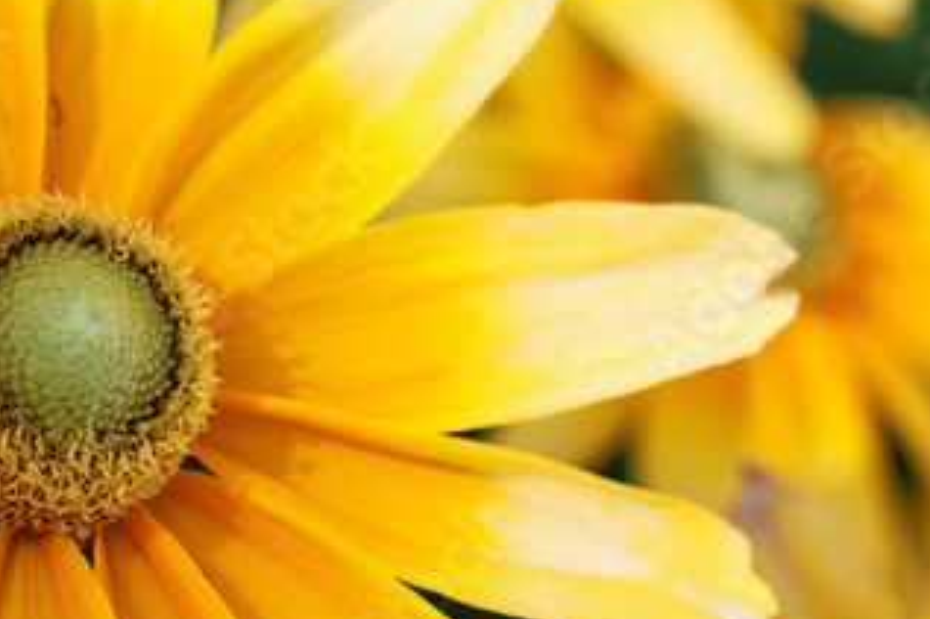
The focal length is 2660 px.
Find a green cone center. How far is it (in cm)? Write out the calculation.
Position in the image: (77, 338)
Opposite edges: (7, 262), (151, 418)
Apparent size = sqrt((151 - 7)^2 + (418 - 262)^2) = 212 px
Physical size: about 1.4 cm
Depth = focal length * physical size / apparent size = 2660 * 1.4 / 212 = 17.6 cm
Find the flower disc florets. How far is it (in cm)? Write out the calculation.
Position in the image: (48, 365)
Opposite edges: (22, 200), (77, 538)
Apparent size = sqrt((77 - 22)^2 + (538 - 200)^2) = 342 px
Physical size: about 2.2 cm
Depth = focal length * physical size / apparent size = 2660 * 2.2 / 342 = 17.1 cm
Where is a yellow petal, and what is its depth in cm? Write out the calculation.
Position in the image: (509, 309)
Opposite edges: (221, 350), (790, 256)
Apparent size = sqrt((790 - 221)^2 + (350 - 256)^2) = 577 px
Physical size: about 3.9 cm
Depth = focal length * physical size / apparent size = 2660 * 3.9 / 577 = 18.0 cm
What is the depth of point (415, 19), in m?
0.183
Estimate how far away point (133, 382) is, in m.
0.172
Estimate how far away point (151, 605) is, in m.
0.174
